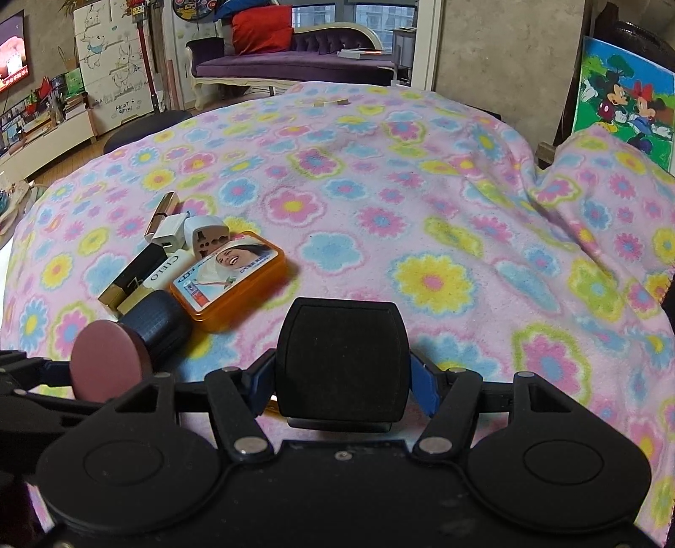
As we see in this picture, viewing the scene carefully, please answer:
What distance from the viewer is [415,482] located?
0.046m

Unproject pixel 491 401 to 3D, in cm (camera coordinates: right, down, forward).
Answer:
(4.3, 3.6, 8.1)

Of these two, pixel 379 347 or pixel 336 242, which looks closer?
pixel 379 347

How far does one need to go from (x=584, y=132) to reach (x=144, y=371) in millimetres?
643

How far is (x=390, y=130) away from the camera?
0.452 m

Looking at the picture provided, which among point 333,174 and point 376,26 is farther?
point 376,26

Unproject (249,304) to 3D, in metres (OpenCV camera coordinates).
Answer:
(-0.073, 0.019, 0.231)

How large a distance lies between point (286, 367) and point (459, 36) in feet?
2.633

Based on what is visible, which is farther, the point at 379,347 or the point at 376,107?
the point at 376,107

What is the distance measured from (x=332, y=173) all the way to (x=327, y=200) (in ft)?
0.198

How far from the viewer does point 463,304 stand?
0.715ft

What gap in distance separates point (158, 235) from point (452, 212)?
0.977 feet

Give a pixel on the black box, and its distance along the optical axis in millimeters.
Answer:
[343, 363], 128 millimeters

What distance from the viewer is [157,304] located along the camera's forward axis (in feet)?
0.646

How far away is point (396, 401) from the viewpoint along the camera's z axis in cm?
11.9

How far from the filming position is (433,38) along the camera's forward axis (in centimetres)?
58.4

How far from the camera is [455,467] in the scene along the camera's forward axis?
0.162ft

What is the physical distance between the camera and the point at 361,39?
4.724ft
